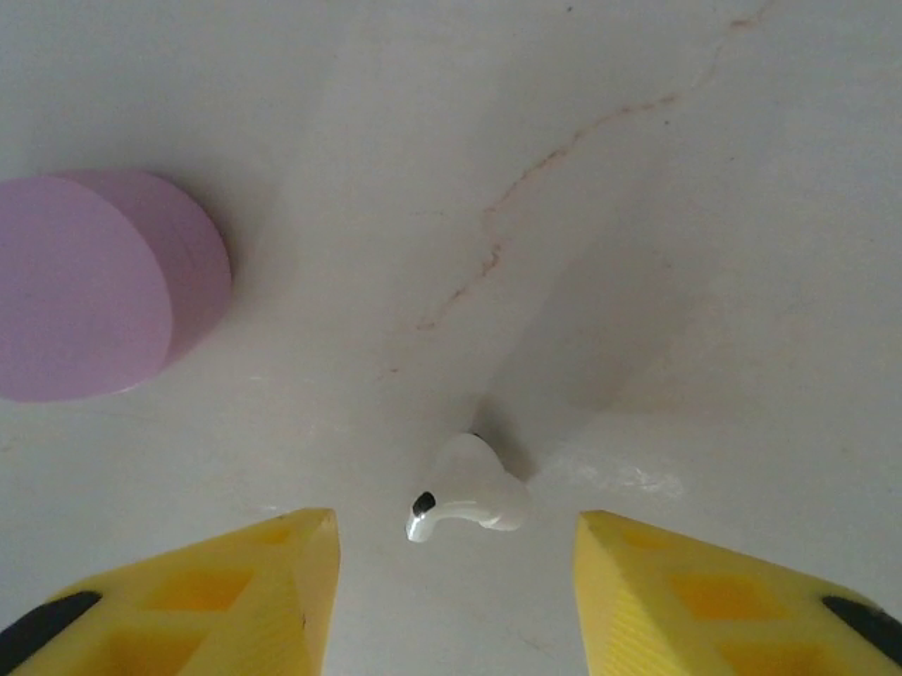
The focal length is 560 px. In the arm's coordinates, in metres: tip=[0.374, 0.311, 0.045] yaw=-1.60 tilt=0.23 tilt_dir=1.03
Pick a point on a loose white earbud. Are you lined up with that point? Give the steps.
Loose white earbud: pixel (468, 502)
Where the gripper would land: (472, 478)
Gap right in the image ≈ -0.001 m
Gap up in the image ≈ -0.004 m
Image right, in the arm's axes = (cos(yaw), sin(yaw)) = (cos(-1.60), sin(-1.60)) = (-0.029, -1.000)
Image up, in the arm's axes = (-sin(yaw), cos(yaw)) = (1.000, -0.029)
Move = gap right × image right + gap up × image up = -0.001 × (-0.029, -1.000) + (-0.004) × (1.000, -0.029) = (-0.004, 0.001) m
Goal = tip + move = (0.374, 0.311) + (-0.004, 0.001) = (0.370, 0.312) m
Distance to move = √((-0.004)² + 0.001²) = 0.004 m
Lined up (within 0.02 m)? 0.004 < 0.02, so yes
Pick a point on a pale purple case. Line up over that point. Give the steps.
Pale purple case: pixel (99, 282)
Where the gripper would land: (472, 478)
Gap right in the image ≈ -0.063 m
Gap up in the image ≈ 0.040 m
Image right, in the arm's axes = (cos(yaw), sin(yaw)) = (cos(-1.60), sin(-1.60)) = (-0.029, -1.000)
Image up, in the arm's axes = (-sin(yaw), cos(yaw)) = (1.000, -0.029)
Move = gap right × image right + gap up × image up = -0.063 × (-0.029, -1.000) + 0.040 × (1.000, -0.029) = (0.042, 0.062) m
Goal = tip + move = (0.374, 0.311) + (0.042, 0.062) = (0.416, 0.373) m
Distance to move = √(0.042² + 0.062²) = 0.075 m
Lined up before moving (within 0.02 m)? 0.075 ≥ 0.02, so no
